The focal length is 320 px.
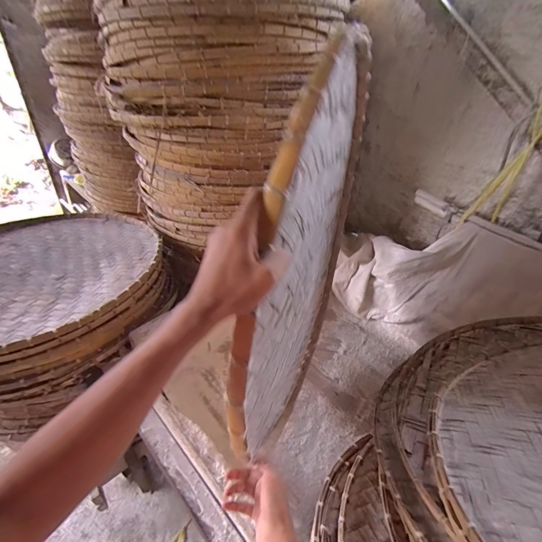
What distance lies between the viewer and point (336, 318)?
1.107m

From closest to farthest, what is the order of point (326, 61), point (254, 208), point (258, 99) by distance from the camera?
point (254, 208), point (326, 61), point (258, 99)

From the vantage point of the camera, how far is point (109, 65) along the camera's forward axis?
90.2 cm

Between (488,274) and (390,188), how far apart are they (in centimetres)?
49.9

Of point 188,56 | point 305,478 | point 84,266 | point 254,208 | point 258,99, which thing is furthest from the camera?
point 84,266

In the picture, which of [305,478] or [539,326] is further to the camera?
[539,326]

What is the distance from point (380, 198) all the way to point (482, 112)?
442 millimetres

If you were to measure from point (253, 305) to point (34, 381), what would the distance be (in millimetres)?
738

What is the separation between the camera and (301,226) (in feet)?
1.267

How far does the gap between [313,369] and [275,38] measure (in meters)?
0.876

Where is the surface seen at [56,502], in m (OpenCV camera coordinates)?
(-0.186, 0.201, 0.274)

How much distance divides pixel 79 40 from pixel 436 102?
1.363 meters

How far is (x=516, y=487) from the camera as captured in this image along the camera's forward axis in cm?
43.7

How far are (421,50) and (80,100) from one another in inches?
52.91

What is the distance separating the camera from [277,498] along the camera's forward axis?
1.403 ft

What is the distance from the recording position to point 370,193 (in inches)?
52.72

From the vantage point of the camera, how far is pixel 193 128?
88.4 centimetres

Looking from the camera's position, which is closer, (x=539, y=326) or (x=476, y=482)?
(x=476, y=482)

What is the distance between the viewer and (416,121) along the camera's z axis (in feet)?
3.652

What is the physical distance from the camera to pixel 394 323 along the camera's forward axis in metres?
1.088

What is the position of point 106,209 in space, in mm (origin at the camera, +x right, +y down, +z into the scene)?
(-823, -309, 1585)

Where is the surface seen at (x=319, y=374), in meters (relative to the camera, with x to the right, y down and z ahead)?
(0.140, 0.300, 0.914)

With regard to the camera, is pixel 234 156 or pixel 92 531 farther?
pixel 92 531
